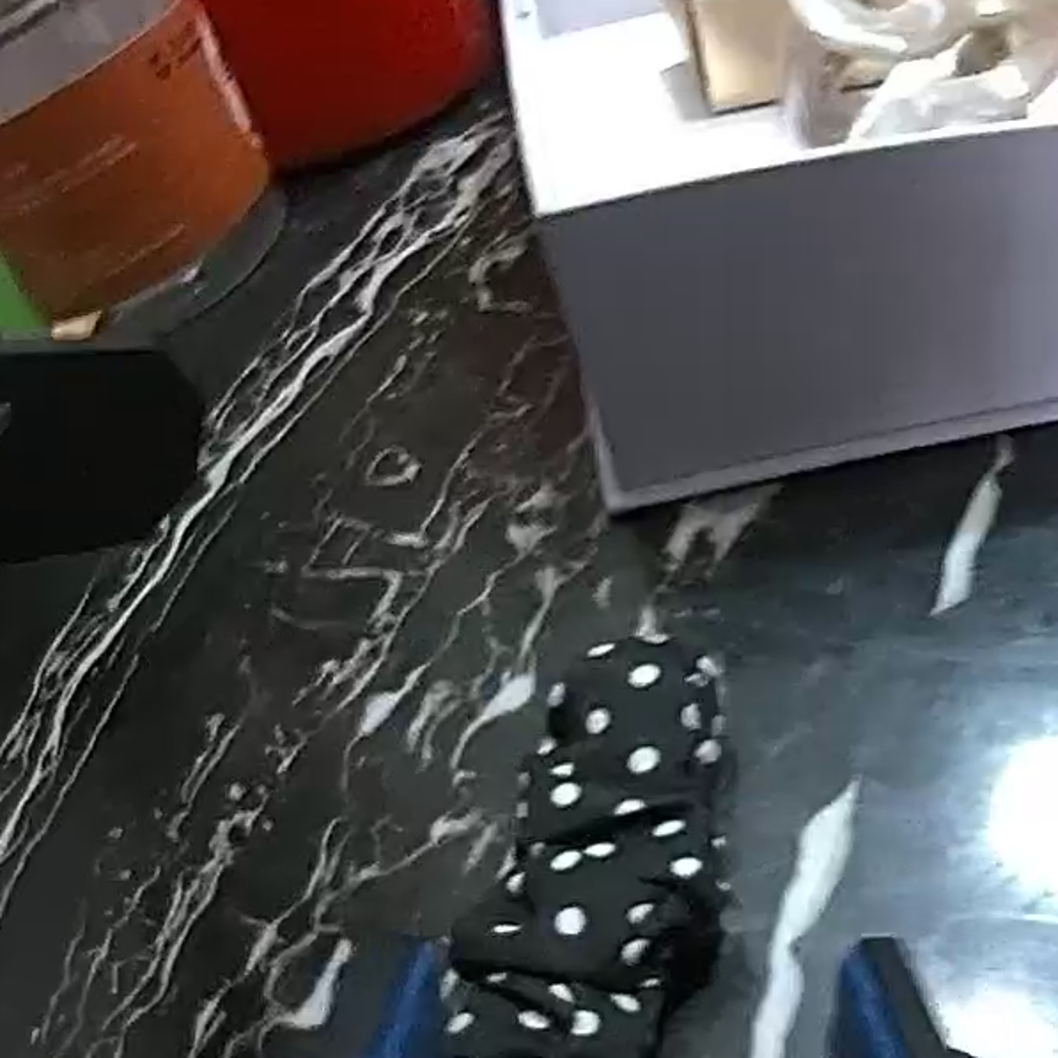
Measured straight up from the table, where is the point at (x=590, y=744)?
Its height is 0.8 inches.

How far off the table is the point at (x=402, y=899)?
It's 0.0 inches up.

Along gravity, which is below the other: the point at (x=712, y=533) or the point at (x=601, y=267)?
The point at (x=712, y=533) is lower.

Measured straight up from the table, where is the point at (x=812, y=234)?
Its height is 1.8 inches.

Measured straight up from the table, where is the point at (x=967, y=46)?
Its height is 1.6 inches.

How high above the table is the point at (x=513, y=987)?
It's 0.9 inches up.

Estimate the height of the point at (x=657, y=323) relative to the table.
Its height is 1.4 inches.

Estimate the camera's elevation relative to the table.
It's 5.2 inches up.

